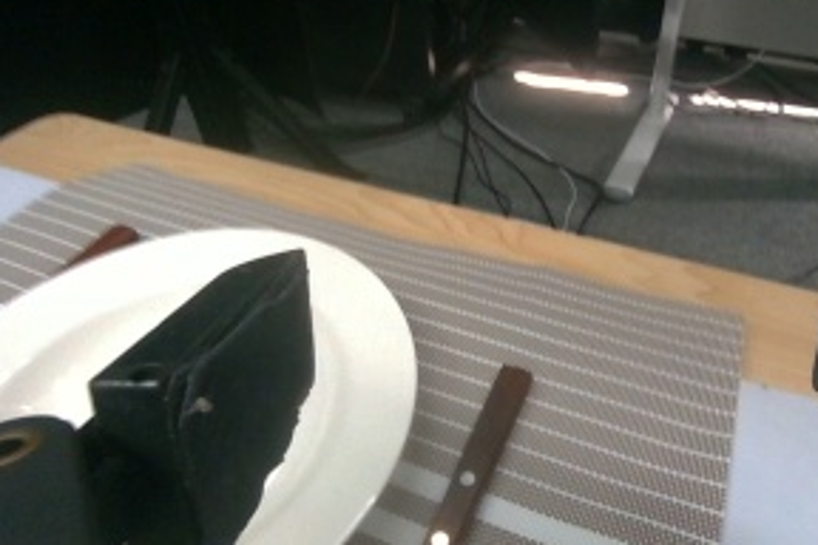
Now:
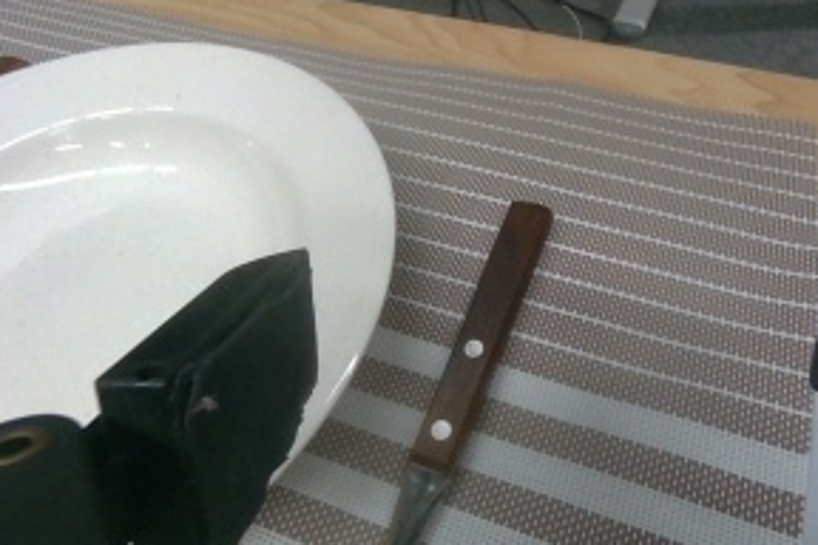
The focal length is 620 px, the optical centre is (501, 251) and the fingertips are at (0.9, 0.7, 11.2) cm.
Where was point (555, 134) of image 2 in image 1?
[538, 312]
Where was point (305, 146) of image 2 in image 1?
[350, 315]
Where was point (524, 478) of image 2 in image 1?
out of view
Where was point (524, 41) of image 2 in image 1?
[519, 231]
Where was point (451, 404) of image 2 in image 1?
[448, 521]
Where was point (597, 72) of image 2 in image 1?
[576, 259]
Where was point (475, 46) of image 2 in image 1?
[480, 233]
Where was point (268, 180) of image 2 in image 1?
[320, 337]
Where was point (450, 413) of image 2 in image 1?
[447, 528]
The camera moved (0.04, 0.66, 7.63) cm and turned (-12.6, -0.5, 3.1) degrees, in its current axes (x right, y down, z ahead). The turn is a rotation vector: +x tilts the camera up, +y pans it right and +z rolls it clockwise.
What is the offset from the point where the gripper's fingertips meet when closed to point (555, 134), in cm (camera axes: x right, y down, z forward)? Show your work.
Same point in image 1: (538, 312)
Lens distortion: small
Corrected for the turn = (538, 312) rotated by (12.6, 0.5, -3.1) degrees = (543, 173)
Disparity in y = 173 − 134 = 39 px
Pixels from centre = 173 − 251 = -78 px
Depth = (focal length × move down − pixels from centre × move ahead) / disparity = (620 × 0.66 − (-78) × 7.63) / 39 = (409.2 − (-595.14)) / 39 = 1004.34 / 39 = 25.8 cm
Right of the camera = (x − centre x) × depth / focal length = (555 − 501) × 25.8 / 620 = 2.2 cm
Down from the camera = (y − centre y) × depth / focal length = (134 − 251) × 25.8 / 620 = -4.9 cm
From the fingertips = (right, down, depth) − fingertips = (2.2, -4.9, 25.8) − (0.9, 0.7, 11.2) = (1.3, -5.6, 14.6) cm
Between the fingers? no
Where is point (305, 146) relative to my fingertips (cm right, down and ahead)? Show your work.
Same point in image 1: (350, 315)
Lens distortion: small
Corrected for the turn = (350, 315) rotated by (12.6, 0.5, -3.1) degrees = (356, 186)
Disparity in x = 356 − 305 = 51 px
Pixels from centre = 356 − 501 = -145 px
Depth = (focal length × move right − pixels from centre × move ahead) / disparity = (620 × 0.04 − (-145) × 7.63) / 51 = (24.8 − (-1106.35)) / 51 = 1131.15 / 51 = 22.2 cm
Right of the camera = (x − centre x) × depth / focal length = (305 − 501) × 22.2 / 620 = -7.0 cm
Down from the camera = (y − centre y) × depth / focal length = (146 − 251) × 22.2 / 620 = -3.8 cm
From the fingertips = (right, down, depth) − fingertips = (-7.0, -3.8, 22.2) − (0.9, 0.7, 11.2) = (-7.9, -4.5, 11.0) cm
Between the fingers? no
